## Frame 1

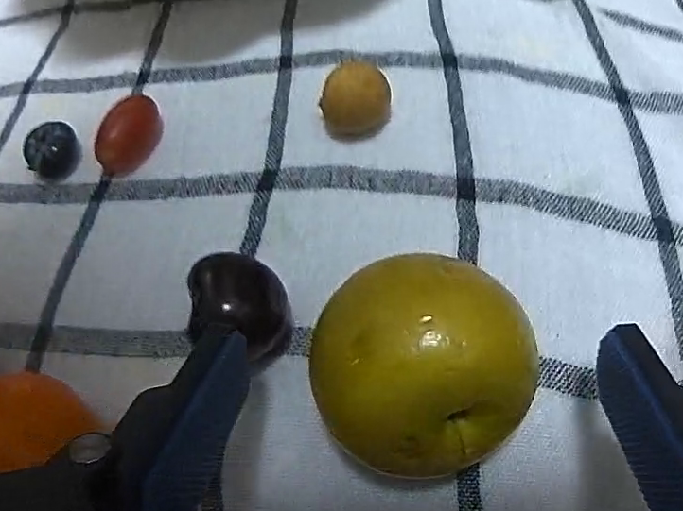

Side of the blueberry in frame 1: left.
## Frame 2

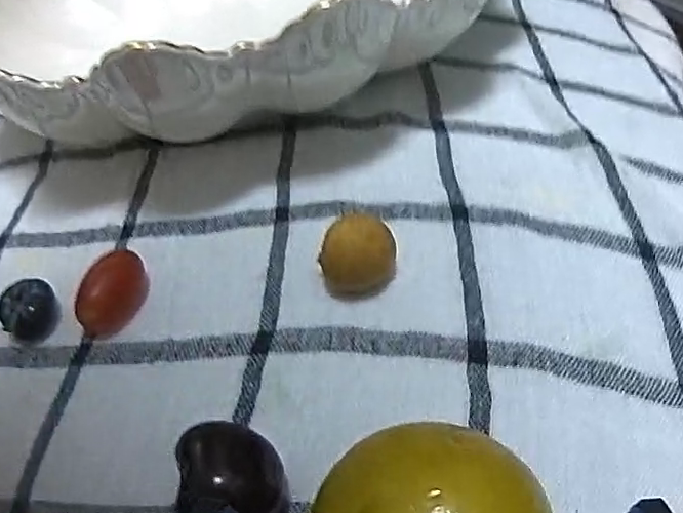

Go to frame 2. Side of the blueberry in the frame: left.
